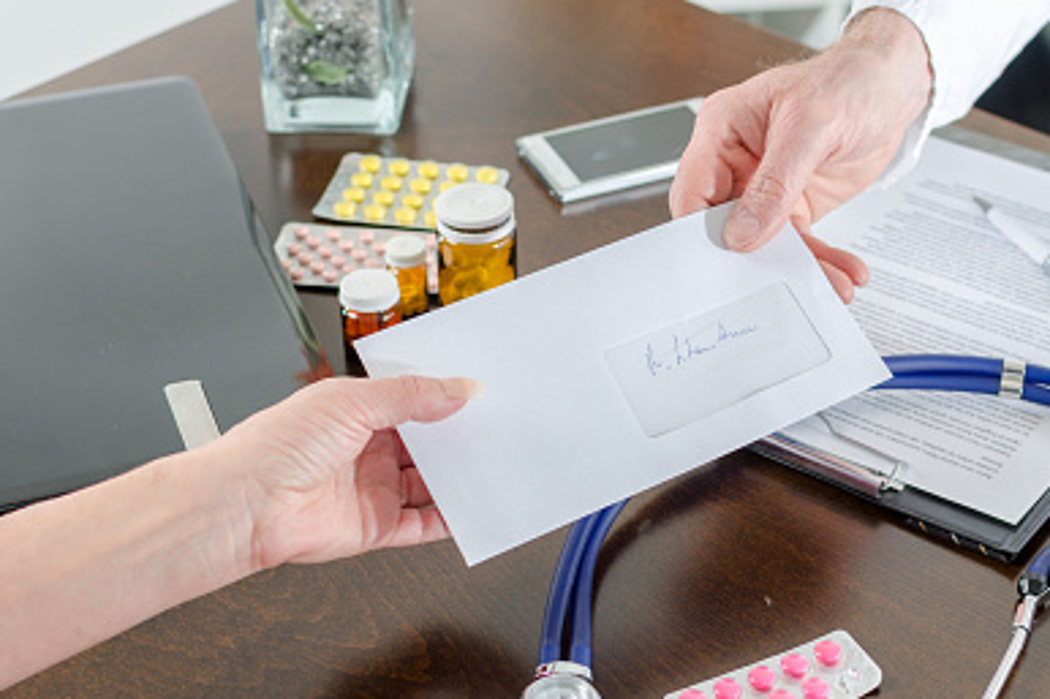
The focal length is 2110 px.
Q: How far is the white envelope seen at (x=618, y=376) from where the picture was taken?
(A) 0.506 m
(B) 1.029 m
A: B
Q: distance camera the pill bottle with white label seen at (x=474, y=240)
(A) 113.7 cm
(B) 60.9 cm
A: A
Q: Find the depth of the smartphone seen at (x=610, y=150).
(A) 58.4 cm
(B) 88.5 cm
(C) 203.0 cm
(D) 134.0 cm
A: D
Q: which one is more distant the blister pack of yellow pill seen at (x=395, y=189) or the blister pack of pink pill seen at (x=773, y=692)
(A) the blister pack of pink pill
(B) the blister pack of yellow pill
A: B
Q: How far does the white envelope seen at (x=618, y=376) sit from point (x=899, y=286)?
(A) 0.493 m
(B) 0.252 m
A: B
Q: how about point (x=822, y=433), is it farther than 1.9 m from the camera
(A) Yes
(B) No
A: B
